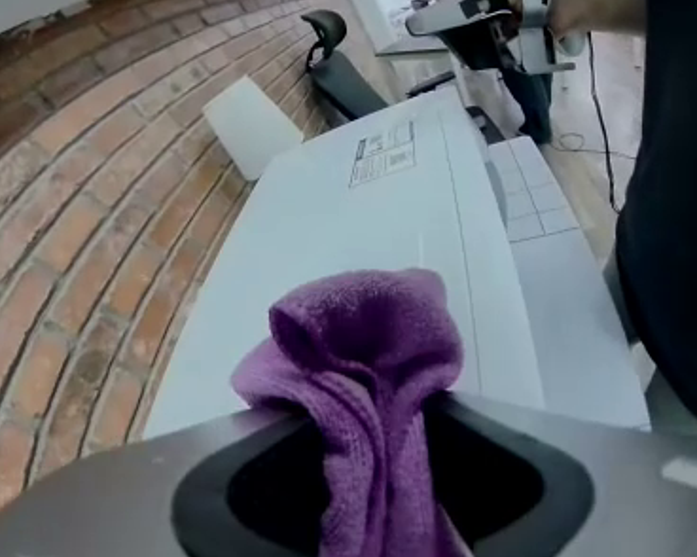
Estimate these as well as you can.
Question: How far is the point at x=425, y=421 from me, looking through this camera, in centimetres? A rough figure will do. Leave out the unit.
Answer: 10

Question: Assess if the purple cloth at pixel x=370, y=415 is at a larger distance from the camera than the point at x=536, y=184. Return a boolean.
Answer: False

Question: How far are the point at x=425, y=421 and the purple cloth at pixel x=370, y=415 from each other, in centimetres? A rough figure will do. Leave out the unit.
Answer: 2

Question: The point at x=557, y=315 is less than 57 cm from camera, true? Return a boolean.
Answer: True

